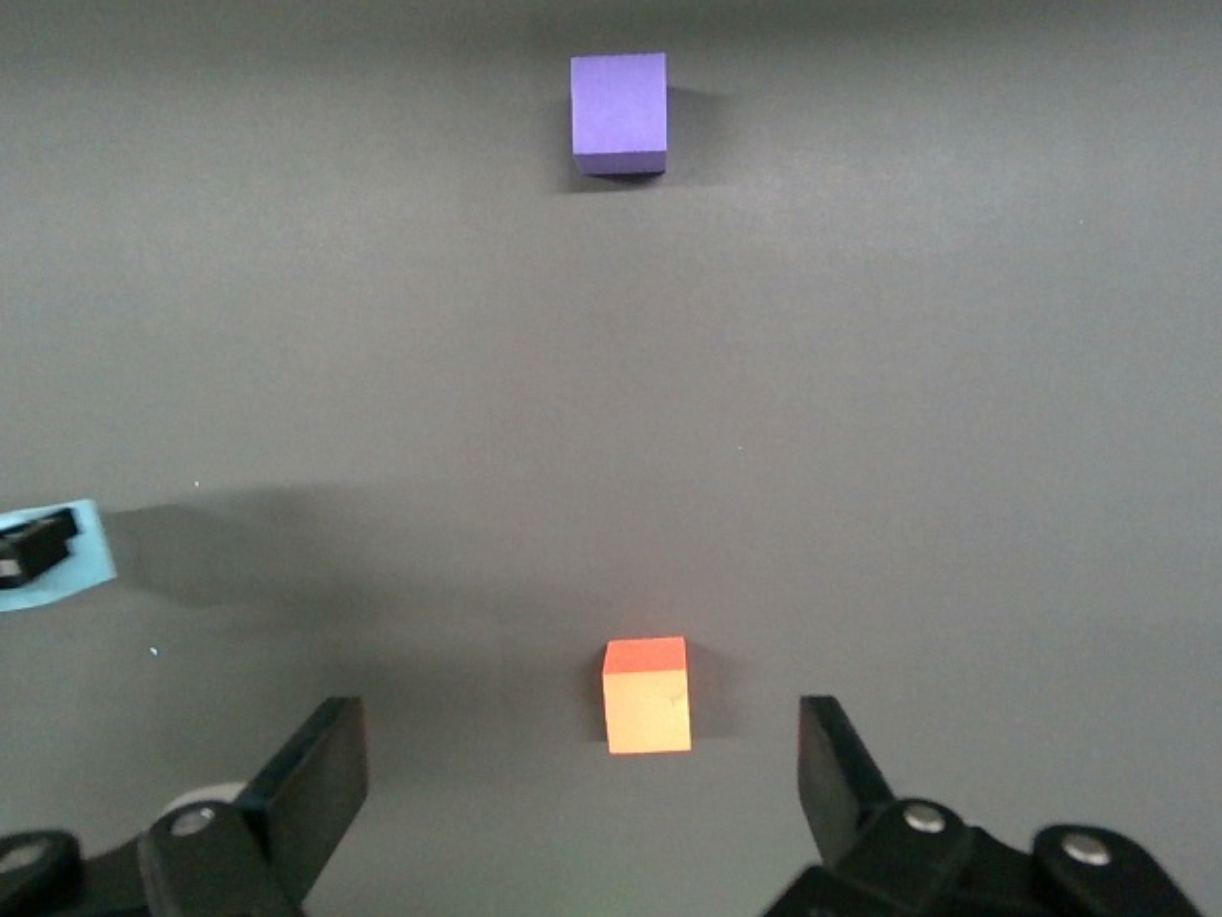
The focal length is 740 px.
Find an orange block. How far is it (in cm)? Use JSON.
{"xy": [646, 694], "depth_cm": 53.0}
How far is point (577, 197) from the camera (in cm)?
53.9
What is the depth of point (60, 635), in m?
0.617
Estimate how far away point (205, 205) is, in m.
0.555
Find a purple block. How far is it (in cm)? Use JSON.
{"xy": [619, 109], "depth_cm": 47.5}
